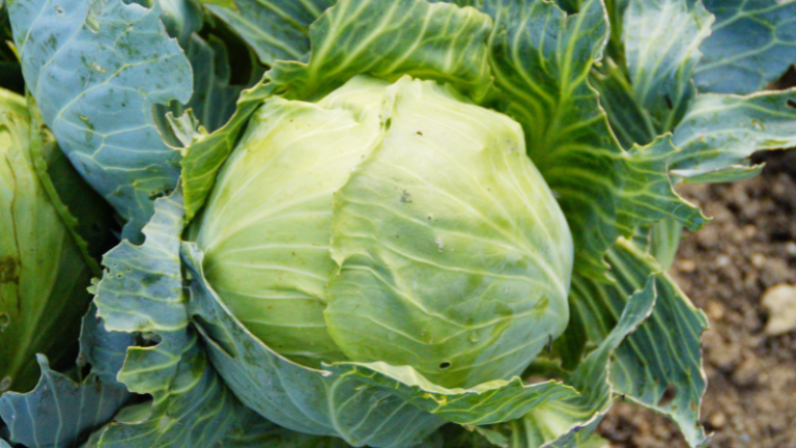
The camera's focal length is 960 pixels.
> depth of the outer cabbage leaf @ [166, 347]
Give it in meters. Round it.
about 0.48 meters
